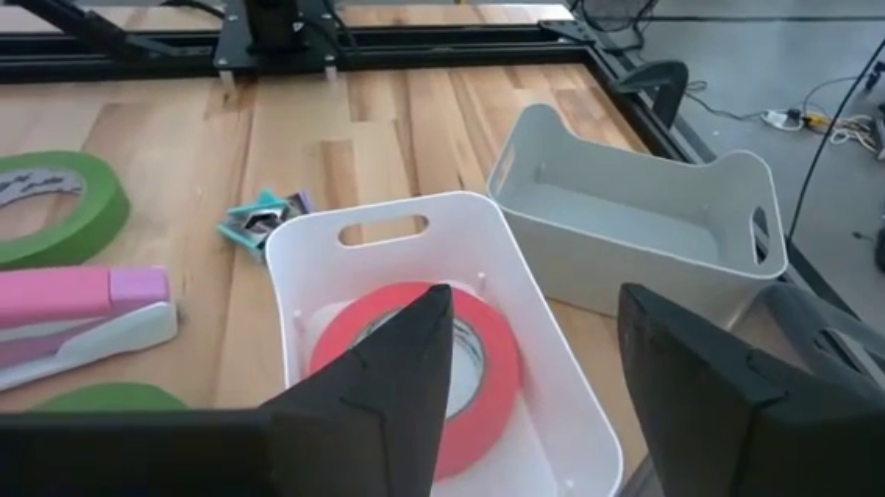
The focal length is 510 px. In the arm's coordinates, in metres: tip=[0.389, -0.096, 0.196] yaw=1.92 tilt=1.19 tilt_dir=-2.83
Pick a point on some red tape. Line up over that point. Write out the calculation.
Red tape: at (473, 429)
Where the gripper would land: below the picture
Gap right in the picture ≈ -0.003 m
Gap up in the picture ≈ 0.056 m
Picture right, in the arm's axes = (cos(yaw), sin(yaw)) = (cos(1.92), sin(1.92)) = (-0.342, 0.940)
Picture up, in the arm's axes = (-sin(yaw), cos(yaw)) = (-0.940, -0.342)
Move = gap right × picture right + gap up × picture up = -0.003 × (-0.342, 0.940) + 0.056 × (-0.940, -0.342) = (-0.052, -0.022) m
Target = tip + move = (0.389, -0.096) + (-0.052, -0.022) = (0.337, -0.118) m
Length of the move = √((-0.052)² + (-0.022)²) = 0.056 m
Already lined up (within 0.02 m)? 0.056 ≥ 0.02, so no
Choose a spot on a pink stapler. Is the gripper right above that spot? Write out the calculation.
Pink stapler: at (81, 314)
Where the gripper would land: below the picture
Gap right in the picture ≈ -0.222 m
Gap up in the picture ≈ 0.100 m
Picture right, in the arm's axes = (cos(yaw), sin(yaw)) = (cos(1.92), sin(1.92)) = (-0.342, 0.940)
Picture up, in the arm's axes = (-sin(yaw), cos(yaw)) = (-0.940, -0.342)
Move = gap right × picture right + gap up × picture up = -0.222 × (-0.342, 0.940) + 0.100 × (-0.940, -0.342) = (-0.018, -0.243) m
Target = tip + move = (0.389, -0.096) + (-0.018, -0.243) = (0.371, -0.339) m
Length of the move = √((-0.018)² + (-0.243)²) = 0.244 m
Lined up (within 0.02 m)? 0.244 ≥ 0.02, so no
